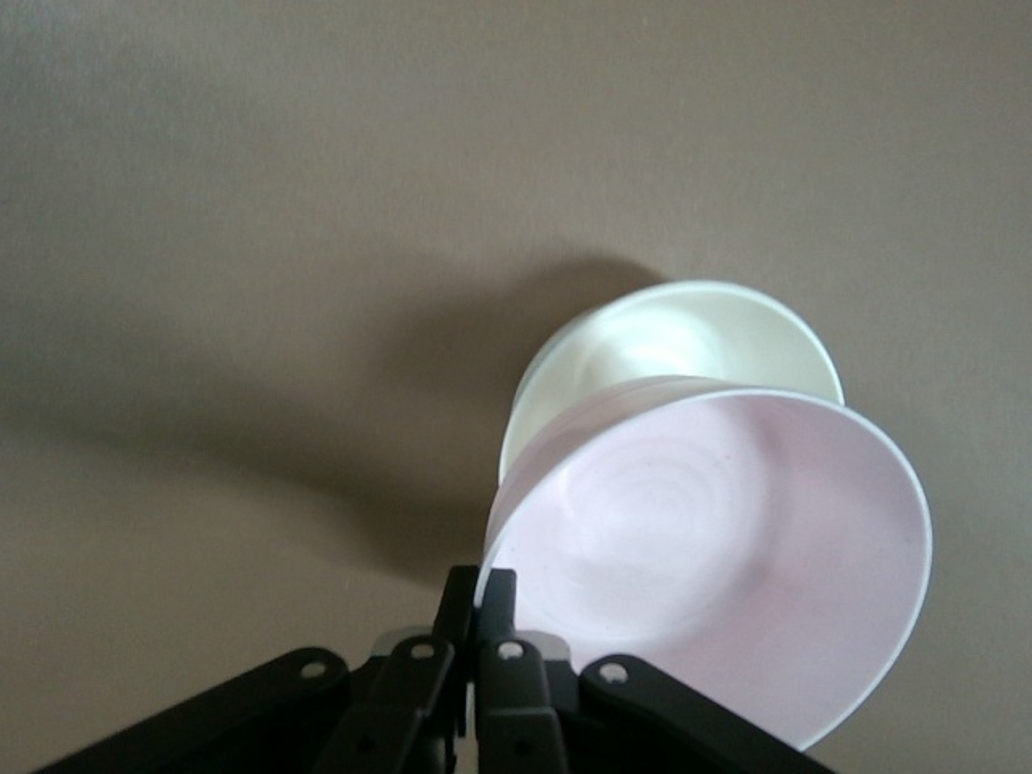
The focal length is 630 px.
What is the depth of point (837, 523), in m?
0.169
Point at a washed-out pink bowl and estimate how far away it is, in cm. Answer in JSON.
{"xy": [726, 532], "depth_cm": 18.6}
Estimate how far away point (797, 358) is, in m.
0.221
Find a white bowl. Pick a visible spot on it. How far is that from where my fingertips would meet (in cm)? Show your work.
Where the fingertips would meet: pixel (481, 630), depth ≈ 16.4 cm
White bowl: pixel (729, 331), depth ≈ 21.5 cm
Forward = object depth - fingertip depth = 21.5 - 16.4 = 5.1 cm
Right of the fingertips ≈ 8.2 cm
Down from the fingertips ≈ -8.4 cm
Distance = √(forward² + right² + down²) = √(5.1² + 8.2² + (-8.4)²) = 12.8 cm
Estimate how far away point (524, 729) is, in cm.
9.1
